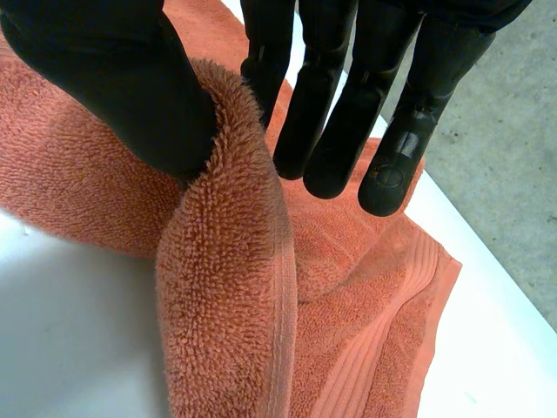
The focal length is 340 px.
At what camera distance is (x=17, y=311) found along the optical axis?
0.130 m

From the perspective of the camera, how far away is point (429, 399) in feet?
0.836

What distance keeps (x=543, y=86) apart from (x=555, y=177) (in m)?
0.141

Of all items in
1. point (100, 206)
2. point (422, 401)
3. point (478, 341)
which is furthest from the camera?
point (478, 341)

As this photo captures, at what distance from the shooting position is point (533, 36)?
19.98 inches

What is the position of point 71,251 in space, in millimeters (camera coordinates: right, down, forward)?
(-92, 20, 154)

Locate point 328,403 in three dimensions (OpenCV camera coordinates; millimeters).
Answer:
(30, 110, 190)

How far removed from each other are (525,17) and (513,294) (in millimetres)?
425

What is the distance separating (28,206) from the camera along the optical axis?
0.483ft

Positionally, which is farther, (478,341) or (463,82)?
(463,82)

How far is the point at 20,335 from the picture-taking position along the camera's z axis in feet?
0.415

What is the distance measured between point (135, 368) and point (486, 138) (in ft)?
2.042

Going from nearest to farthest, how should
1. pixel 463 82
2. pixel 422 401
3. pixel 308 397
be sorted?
pixel 308 397, pixel 422 401, pixel 463 82

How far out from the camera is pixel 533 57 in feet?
1.686

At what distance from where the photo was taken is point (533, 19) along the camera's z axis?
1.653 feet

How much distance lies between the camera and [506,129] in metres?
0.552

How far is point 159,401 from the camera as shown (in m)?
0.142

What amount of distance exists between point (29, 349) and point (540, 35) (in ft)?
2.251

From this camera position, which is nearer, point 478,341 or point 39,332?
point 39,332

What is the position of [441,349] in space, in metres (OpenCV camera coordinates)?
(0.149, 0.129, 0.305)

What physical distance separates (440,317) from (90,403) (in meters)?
0.317

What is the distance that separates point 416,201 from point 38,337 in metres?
0.472

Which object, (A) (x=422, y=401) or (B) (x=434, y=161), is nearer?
(A) (x=422, y=401)
